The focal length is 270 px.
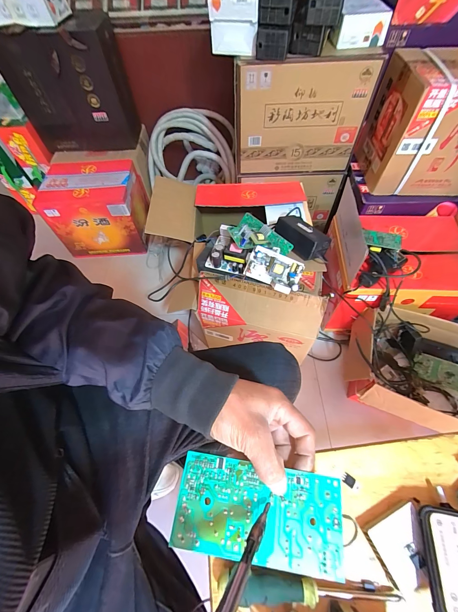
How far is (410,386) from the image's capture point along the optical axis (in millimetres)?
777

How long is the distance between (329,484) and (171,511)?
0.626m

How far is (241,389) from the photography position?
26.0 centimetres

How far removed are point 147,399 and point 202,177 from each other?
1281mm

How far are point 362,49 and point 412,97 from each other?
0.189 metres

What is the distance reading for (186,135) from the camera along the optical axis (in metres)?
1.067

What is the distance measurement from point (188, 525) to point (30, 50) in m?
1.211

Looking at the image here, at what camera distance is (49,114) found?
0.944 meters

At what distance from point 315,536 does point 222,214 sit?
99.7cm

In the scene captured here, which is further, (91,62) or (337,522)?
(91,62)

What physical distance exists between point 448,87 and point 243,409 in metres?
0.825

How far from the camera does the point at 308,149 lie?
2.806ft

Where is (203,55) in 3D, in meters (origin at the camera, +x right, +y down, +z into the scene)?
(-0.087, -0.865, 0.909)

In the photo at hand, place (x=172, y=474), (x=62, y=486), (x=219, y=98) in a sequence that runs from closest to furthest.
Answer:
(x=62, y=486) → (x=172, y=474) → (x=219, y=98)

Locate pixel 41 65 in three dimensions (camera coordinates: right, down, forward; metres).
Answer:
(-0.571, -0.731, 0.806)

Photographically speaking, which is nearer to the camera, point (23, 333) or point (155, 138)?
point (23, 333)

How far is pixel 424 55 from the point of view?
2.092 feet

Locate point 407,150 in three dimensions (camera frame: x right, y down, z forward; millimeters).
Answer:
(477, -415, 704)

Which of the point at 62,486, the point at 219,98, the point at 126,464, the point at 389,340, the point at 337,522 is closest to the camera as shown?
the point at 337,522

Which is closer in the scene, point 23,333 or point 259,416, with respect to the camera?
point 259,416

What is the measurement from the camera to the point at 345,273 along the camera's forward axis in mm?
739

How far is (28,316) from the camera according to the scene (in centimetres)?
26.3

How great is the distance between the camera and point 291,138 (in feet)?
2.720
